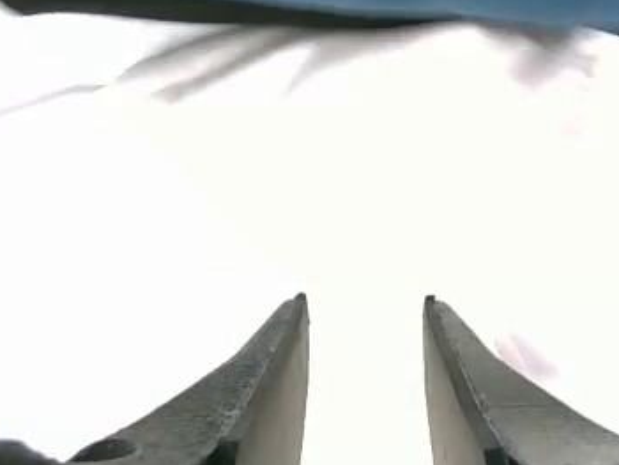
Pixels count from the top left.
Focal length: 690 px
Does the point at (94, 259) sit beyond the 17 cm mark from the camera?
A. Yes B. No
A
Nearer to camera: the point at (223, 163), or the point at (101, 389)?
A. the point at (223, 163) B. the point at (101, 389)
A
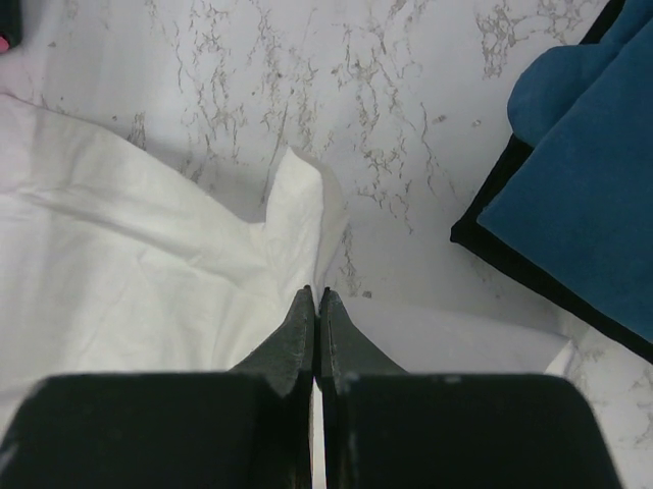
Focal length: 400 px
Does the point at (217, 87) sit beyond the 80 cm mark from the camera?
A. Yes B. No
B
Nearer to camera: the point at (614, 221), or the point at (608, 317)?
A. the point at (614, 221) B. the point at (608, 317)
A
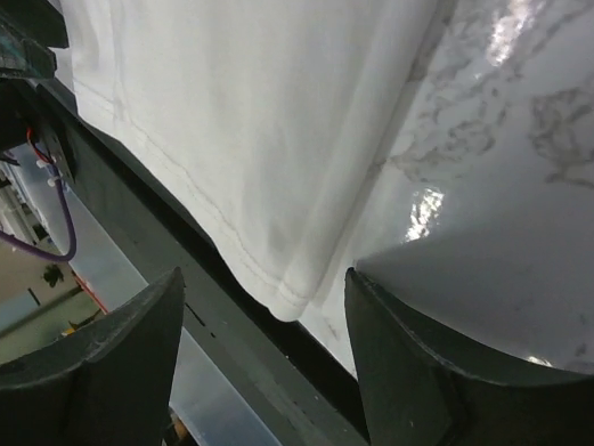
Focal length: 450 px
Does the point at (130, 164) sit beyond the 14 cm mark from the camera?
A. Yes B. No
A
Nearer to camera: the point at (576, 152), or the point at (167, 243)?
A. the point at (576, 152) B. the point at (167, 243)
A
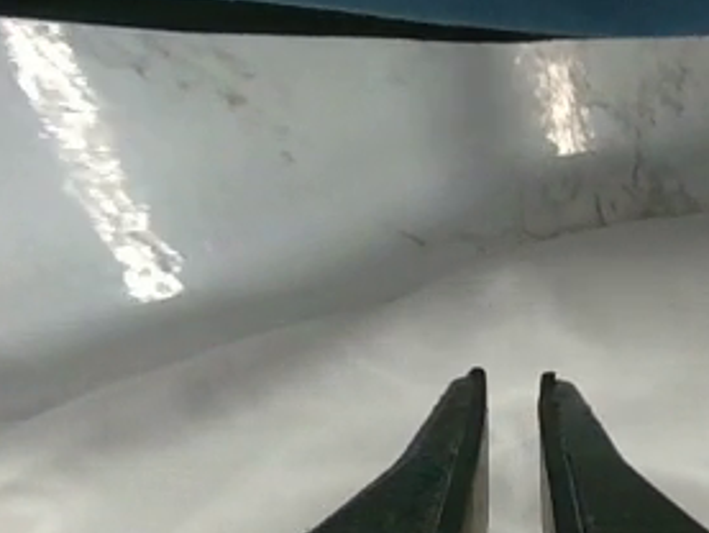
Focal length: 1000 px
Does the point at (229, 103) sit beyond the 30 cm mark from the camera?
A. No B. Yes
A
